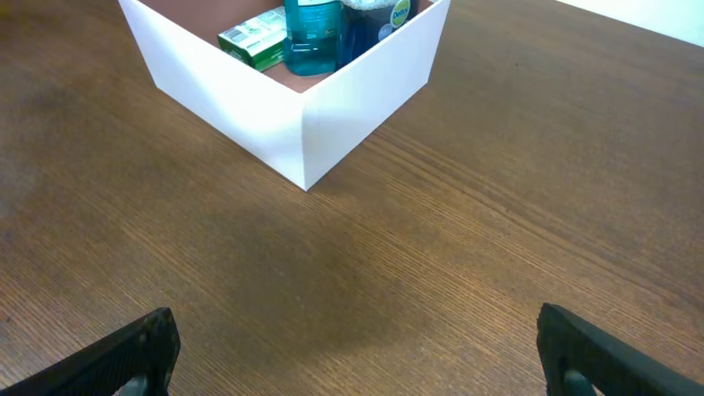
Operator: Camera frame question: should the TCP go up or down to point at the blue mouthwash bottle at pixel (314, 47)? Return JSON.
Robot: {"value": "up"}
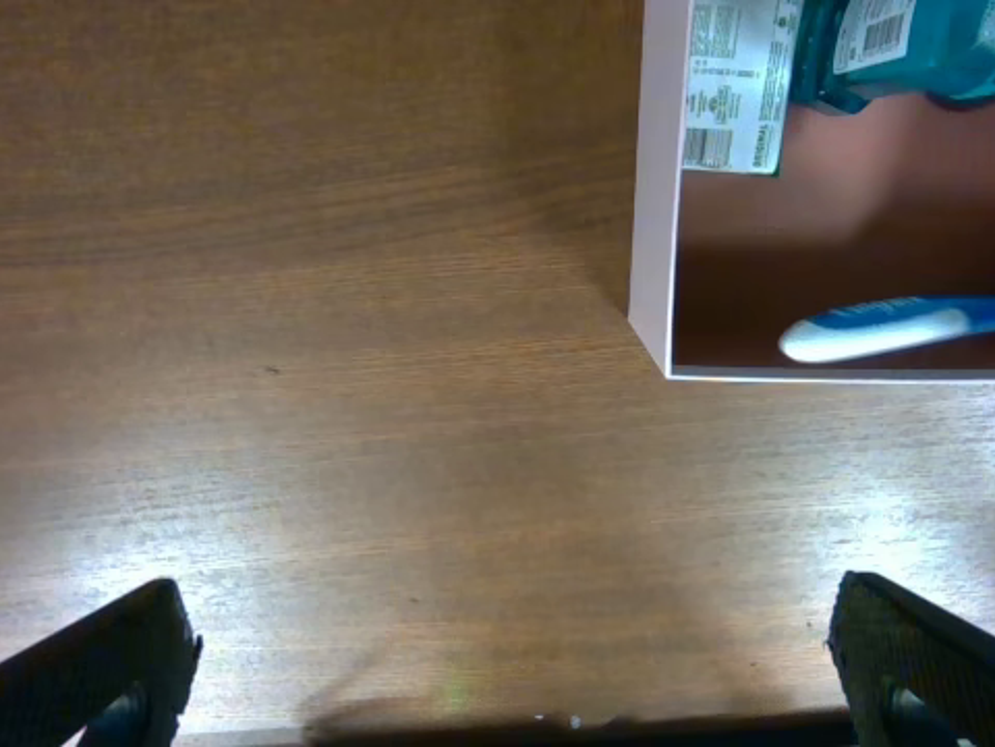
Operator: Camera frame question: should the TCP go up or down to point at the blue mouthwash bottle at pixel (958, 50)? Return JSON.
Robot: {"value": "up"}
